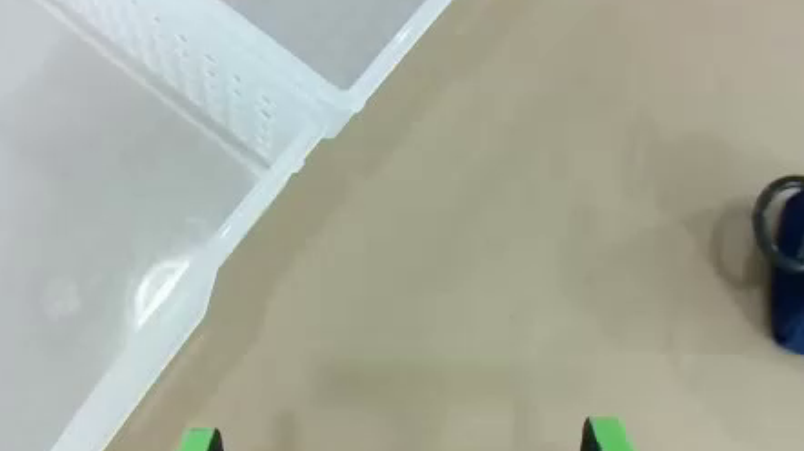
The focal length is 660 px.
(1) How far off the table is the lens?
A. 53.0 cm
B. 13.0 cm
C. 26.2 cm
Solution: C
